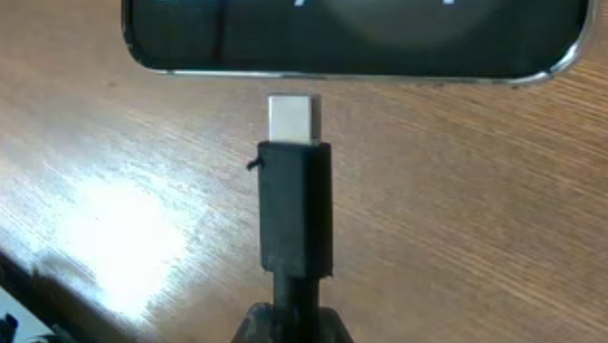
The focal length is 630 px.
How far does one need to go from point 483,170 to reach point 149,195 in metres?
0.222

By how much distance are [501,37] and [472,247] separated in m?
0.252

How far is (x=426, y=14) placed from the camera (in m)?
0.074

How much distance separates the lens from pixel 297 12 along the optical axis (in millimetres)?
83

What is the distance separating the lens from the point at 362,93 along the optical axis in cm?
34.3

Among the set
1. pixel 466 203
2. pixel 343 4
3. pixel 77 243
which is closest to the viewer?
pixel 343 4

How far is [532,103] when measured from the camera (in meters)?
0.297

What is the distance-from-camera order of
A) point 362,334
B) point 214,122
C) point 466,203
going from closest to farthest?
point 466,203 < point 362,334 < point 214,122

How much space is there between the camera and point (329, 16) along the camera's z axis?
81mm

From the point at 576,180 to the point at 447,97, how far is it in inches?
2.88

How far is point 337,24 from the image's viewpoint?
80 mm

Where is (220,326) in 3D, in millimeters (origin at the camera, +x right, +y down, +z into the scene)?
(-50, 92, 384)

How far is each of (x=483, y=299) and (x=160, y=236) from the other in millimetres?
210

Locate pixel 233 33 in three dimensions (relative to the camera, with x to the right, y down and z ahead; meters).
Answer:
(-0.010, -0.020, 0.089)

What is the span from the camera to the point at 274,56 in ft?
0.282

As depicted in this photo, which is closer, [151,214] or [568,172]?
[568,172]

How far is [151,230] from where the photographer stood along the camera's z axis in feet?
1.369

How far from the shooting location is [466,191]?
1.022ft

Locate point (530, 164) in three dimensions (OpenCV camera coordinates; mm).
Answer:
(107, -3, 296)

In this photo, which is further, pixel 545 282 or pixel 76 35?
pixel 76 35

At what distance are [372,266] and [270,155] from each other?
25.0 cm

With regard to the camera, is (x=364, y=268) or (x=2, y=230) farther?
(x=2, y=230)

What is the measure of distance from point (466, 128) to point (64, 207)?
0.990 feet
